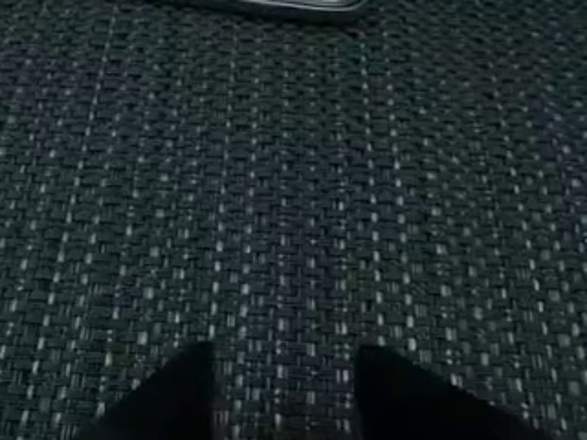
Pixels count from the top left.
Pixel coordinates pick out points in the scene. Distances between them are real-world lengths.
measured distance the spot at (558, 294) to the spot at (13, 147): 137 mm.
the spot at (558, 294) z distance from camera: 140 mm.
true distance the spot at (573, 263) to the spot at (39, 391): 123 mm.
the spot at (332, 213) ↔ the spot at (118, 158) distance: 56 mm.
